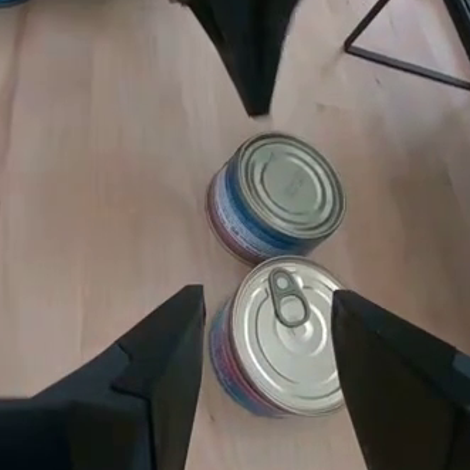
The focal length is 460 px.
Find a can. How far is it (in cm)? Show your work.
Location: (270, 334)
Opposite edges: (274, 259), (276, 416)
Span in pixels = sqrt((276 - 274)^2 + (416 - 259)^2) = 157 px
Physical span: about 8.3 cm
Depth = focal length * physical span / span in pixels = 460 * 8.3 / 157 = 24.3 cm
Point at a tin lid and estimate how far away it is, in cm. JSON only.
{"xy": [288, 178], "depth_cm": 28.9}
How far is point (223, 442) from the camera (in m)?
0.244
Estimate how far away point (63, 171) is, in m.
0.277
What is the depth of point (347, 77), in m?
0.442
